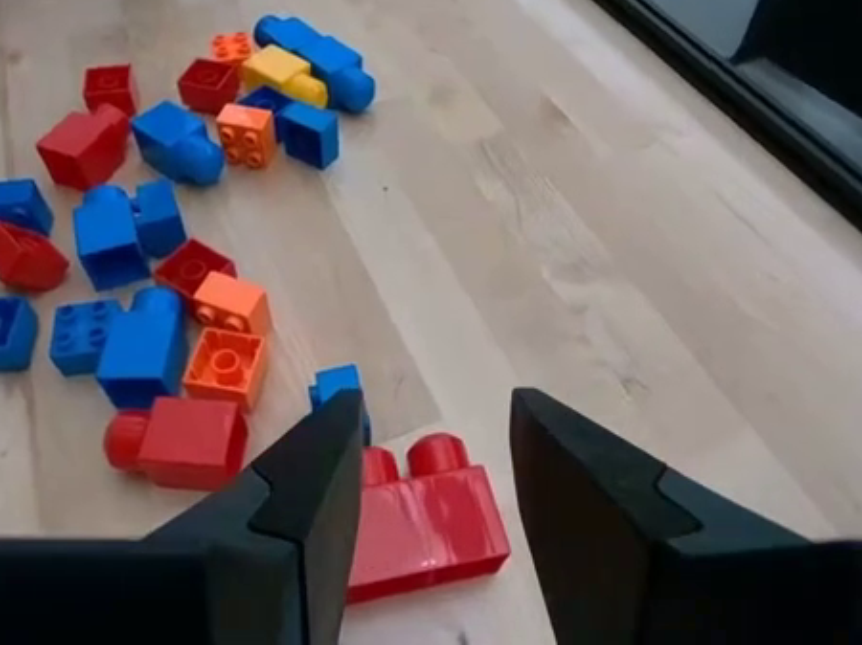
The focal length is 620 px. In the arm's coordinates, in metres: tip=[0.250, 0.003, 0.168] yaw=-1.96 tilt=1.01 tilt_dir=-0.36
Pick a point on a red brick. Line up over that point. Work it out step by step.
Red brick: pixel (422, 513)
Going straight down, the gripper lands at: (426, 614)
Gap right in the image ~ 0.000 m
Gap up in the image ~ 0.032 m
Image right, in the arm's axes = (cos(yaw), sin(yaw)) = (cos(-1.96), sin(-1.96)) = (-0.379, -0.925)
Image up, in the arm's axes = (-sin(yaw), cos(yaw)) = (0.925, -0.379)
Move = gap right * image right + gap up * image up = 0.000 * (-0.379, -0.925) + 0.032 * (0.925, -0.379) = (0.030, -0.012) m
New position = tip + move = (0.250, 0.003) + (0.030, -0.012) = (0.280, -0.009) m
Distance to move = sqrt(0.030**2 + (-0.012)**2) = 0.032 m
Lined up before moving (within 0.02 m)? 0.032 >= 0.02, so no
